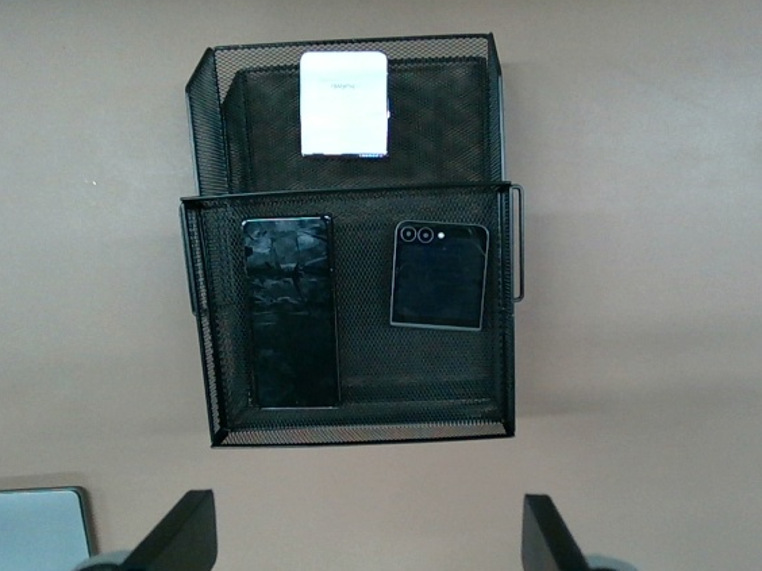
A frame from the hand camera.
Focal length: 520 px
<question>How far must you still advance to be level with the phone @ (289, 259)?</question>
<answer>26.8cm</answer>
<question>How much higher or lower than the tool line is the phone @ (289, 259), as seen by the wrist camera?</question>
<answer>up 7.5cm</answer>
<question>What's the left-right separation from the fingertips to the phone @ (289, 259)?</question>
<answer>left 8.2cm</answer>
